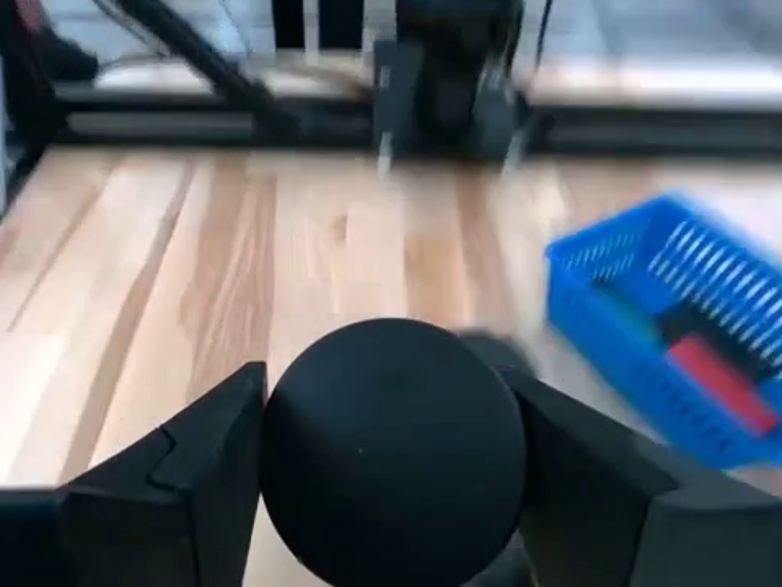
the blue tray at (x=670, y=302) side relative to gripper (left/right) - Right
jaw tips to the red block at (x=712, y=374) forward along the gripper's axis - 171 millimeters
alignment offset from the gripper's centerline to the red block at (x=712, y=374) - Right by 208 millimeters; down by 92 millimeters
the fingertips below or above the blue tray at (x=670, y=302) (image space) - Below
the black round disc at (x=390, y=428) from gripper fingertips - 22 millimeters
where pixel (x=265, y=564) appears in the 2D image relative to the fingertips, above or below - Below
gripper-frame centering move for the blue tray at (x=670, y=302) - Right by 217 millimeters; down by 72 millimeters
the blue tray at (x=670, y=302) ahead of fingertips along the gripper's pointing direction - 235 millimeters
